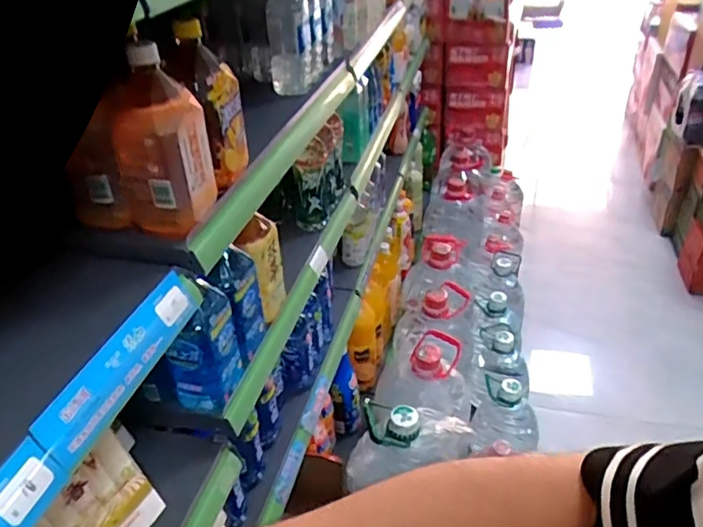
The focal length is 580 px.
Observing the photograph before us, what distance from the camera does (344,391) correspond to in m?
1.469

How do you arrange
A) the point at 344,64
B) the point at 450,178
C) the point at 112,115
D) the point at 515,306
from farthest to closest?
the point at 450,178
the point at 515,306
the point at 344,64
the point at 112,115

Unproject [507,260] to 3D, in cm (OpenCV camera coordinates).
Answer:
(47.7, -1.1, 178.7)

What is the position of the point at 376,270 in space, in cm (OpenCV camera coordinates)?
(7.1, 2.1, 165.7)

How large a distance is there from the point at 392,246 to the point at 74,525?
128.1 cm

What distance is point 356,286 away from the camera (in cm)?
146.1

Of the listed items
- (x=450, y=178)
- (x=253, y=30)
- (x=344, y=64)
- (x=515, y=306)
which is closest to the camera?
(x=253, y=30)

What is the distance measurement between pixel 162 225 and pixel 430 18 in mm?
1584

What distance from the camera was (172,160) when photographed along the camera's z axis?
0.583 m

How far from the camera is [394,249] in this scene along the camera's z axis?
5.956 feet

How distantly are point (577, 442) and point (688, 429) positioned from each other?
0.295m

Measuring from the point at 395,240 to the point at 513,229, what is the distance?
50.1cm

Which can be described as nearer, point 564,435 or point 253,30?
point 253,30

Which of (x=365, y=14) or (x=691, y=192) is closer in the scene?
(x=365, y=14)

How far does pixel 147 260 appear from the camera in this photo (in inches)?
26.46

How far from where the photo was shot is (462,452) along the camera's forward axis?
1.290 m

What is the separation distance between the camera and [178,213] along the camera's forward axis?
61.9cm

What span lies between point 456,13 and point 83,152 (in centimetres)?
161.5

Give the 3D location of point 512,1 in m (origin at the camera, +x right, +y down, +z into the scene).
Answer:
(0.522, -0.849, 1.893)

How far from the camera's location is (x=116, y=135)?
0.577 metres

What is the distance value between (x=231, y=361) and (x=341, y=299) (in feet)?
2.072

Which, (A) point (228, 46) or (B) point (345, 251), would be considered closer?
(A) point (228, 46)

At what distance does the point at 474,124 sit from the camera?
88.03 inches
